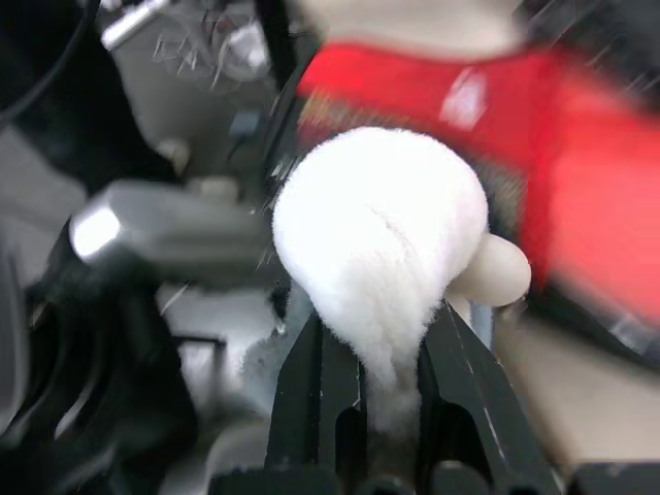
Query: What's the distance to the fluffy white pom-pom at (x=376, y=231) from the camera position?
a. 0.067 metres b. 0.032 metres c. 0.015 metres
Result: a.
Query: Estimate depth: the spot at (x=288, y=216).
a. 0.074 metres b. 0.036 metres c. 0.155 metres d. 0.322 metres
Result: a.
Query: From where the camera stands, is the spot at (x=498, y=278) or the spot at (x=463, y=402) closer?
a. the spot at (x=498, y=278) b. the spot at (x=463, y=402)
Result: b.
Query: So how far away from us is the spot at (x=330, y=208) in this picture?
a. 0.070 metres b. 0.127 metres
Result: a.
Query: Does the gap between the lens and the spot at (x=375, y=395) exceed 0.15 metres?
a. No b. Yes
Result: a.
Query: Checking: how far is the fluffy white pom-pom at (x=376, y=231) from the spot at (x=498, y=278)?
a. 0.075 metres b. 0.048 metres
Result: b.
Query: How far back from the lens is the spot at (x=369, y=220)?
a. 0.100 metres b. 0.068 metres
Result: b.
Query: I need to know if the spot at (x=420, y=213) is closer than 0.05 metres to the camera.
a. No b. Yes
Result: a.
